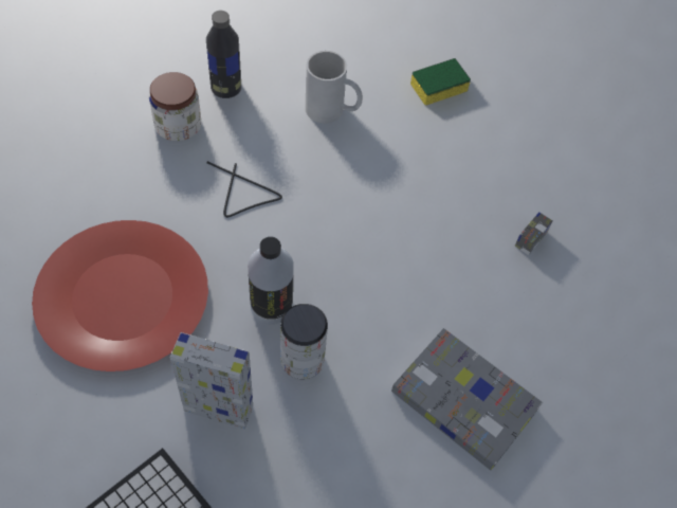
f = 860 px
Query: please estimate depth for the box near (533,233)
Result: The depth at the box near (533,233) is 4.6 feet.
Query: Pick the farther one: the jar near (175,106) or the can near (303,341).
Result: Of the jar near (175,106) and the can near (303,341), the more distant from the viewpoint is the jar.
Query: Give me the range from the camera to pixel (224,36).
Result: In this image, the depth of pixel (224,36) is roughly 4.8 feet.
Query: Estimate how far from the lens the sponge near (440,82) is.
Result: The distance from the camera to the sponge near (440,82) is 5.2 feet.
